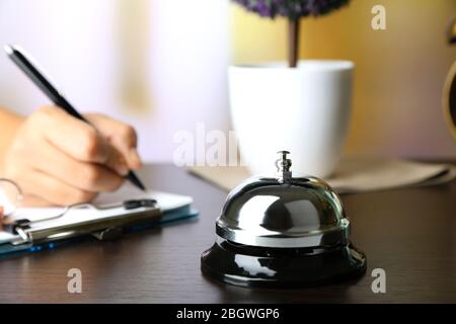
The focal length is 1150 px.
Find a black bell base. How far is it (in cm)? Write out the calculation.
Location: (282, 264)
Edges: (201, 264), (365, 266)
Apparent span = sqrt((365 - 201)^2 + (266 - 264)^2) = 164 px
Physical span: about 8.7 cm
Distance from the camera = focal length * physical span / apparent span = 1150 * 8.7 / 164 = 61.0 cm
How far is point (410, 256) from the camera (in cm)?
65.9
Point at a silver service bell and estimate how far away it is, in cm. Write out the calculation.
Location: (283, 234)
Edges: (218, 236), (348, 232)
Apparent span = sqrt((348 - 218)^2 + (236 - 232)^2) = 130 px
Physical span: about 6.9 cm
Distance from the camera = focal length * physical span / apparent span = 1150 * 6.9 / 130 = 61.0 cm
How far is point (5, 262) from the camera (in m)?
0.654
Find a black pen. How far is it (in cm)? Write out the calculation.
Location: (54, 94)
Edges: (6, 46), (145, 189)
Apparent span = sqrt((145 - 6)^2 + (189 - 46)^2) = 199 px
Physical span: about 13.2 cm
Distance from the camera = focal length * physical span / apparent span = 1150 * 13.2 / 199 = 76.3 cm
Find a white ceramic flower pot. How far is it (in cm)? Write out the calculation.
Location: (292, 113)
Edges: (231, 116), (350, 110)
Apparent span = sqrt((350 - 231)^2 + (116 - 110)^2) = 119 px
Physical span: about 8.9 cm
Distance from the camera = focal length * physical span / apparent span = 1150 * 8.9 / 119 = 86.0 cm
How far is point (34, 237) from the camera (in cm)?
67.6
